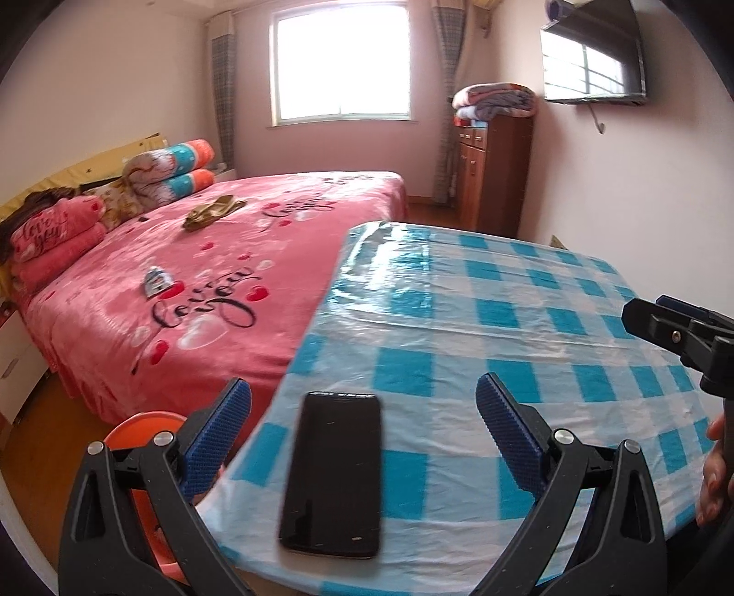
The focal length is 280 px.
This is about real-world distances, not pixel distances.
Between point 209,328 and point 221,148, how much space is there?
2927 mm

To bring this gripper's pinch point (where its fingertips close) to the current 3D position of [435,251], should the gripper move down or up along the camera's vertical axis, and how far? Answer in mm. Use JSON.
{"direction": "up", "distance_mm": 118}

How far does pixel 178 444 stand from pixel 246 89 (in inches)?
131.20

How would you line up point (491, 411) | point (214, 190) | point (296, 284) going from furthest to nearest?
point (214, 190) → point (296, 284) → point (491, 411)

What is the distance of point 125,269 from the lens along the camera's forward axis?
0.742m

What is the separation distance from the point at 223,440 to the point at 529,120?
74.26 inches

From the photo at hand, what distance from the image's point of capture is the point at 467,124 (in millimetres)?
1730

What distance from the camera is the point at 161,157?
1319 millimetres

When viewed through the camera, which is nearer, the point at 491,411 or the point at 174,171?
the point at 491,411

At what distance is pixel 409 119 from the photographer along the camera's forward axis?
2243mm

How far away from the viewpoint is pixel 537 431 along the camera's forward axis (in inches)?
2.69

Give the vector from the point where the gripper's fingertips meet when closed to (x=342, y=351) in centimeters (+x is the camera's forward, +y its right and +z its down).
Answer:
(14.8, -2.0, 1.8)

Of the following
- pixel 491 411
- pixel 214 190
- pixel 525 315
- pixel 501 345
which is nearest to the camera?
pixel 491 411

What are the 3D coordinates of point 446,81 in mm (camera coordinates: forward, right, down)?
(1879, 751, -1952)

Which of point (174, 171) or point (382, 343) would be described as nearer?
point (382, 343)

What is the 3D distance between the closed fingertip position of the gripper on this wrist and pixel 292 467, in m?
0.108

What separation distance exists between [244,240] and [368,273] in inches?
22.84

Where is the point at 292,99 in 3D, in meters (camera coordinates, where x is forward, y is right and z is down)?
(2.344, -0.740, -2.108)

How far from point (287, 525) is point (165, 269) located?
825mm

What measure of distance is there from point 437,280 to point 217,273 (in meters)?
0.547

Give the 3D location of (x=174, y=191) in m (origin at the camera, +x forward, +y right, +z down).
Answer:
(1.513, -1.293, -0.741)

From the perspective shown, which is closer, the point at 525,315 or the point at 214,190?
the point at 525,315

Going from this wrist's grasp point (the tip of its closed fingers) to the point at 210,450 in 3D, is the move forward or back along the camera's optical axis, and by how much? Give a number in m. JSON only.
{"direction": "back", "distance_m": 0.059}

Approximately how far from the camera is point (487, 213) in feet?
5.274

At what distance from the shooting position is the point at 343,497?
0.156 m

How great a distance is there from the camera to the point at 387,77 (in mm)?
2080

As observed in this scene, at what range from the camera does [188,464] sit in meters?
0.058
